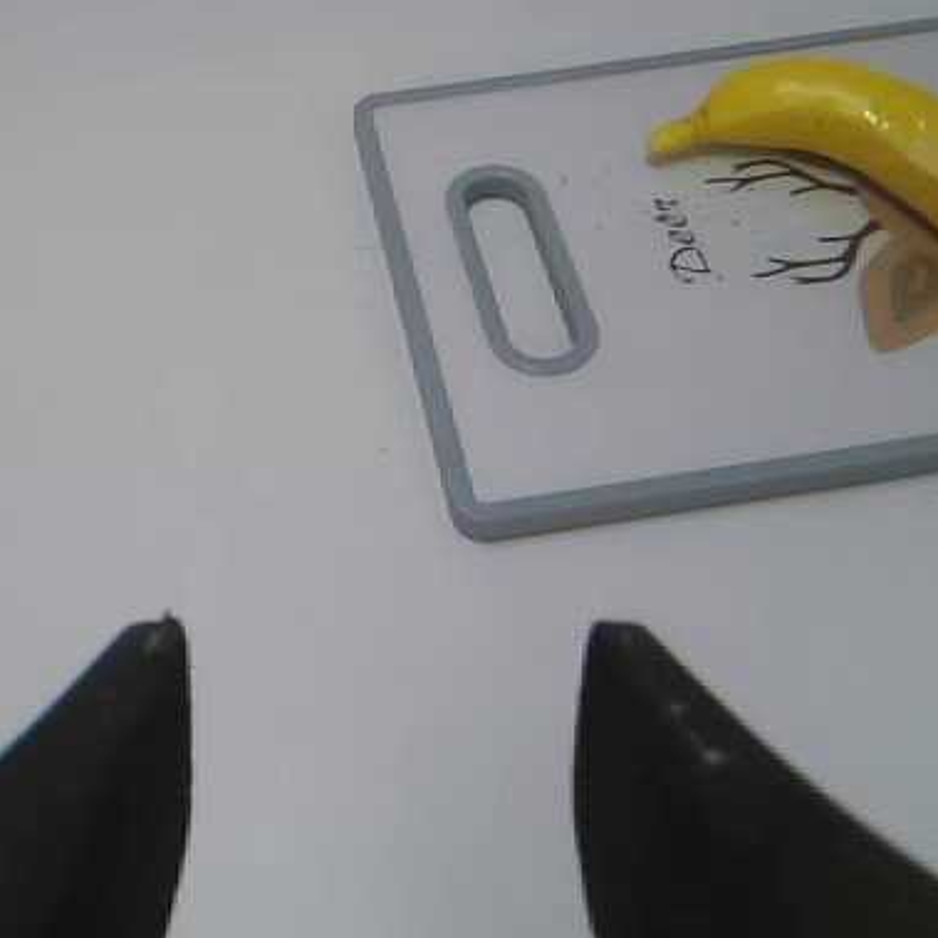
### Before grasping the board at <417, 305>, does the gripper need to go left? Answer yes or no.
No.

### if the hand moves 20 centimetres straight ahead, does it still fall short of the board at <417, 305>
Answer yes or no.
Yes.

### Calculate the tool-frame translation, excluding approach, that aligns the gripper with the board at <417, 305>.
Right 1.7 centimetres, down 5.6 centimetres.

